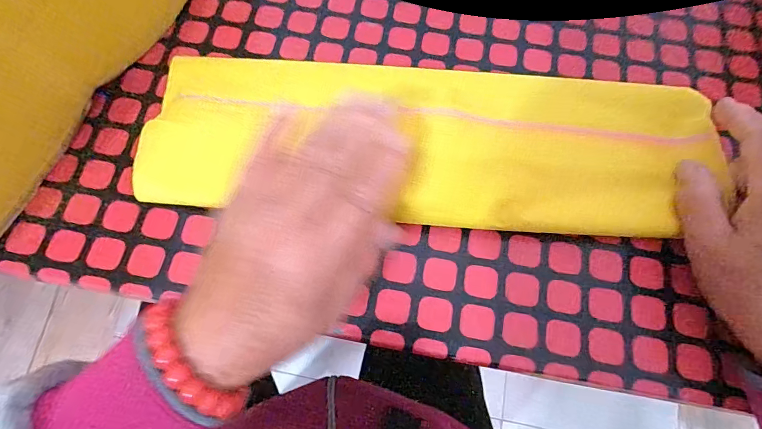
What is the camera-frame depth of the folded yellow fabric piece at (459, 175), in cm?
25.5
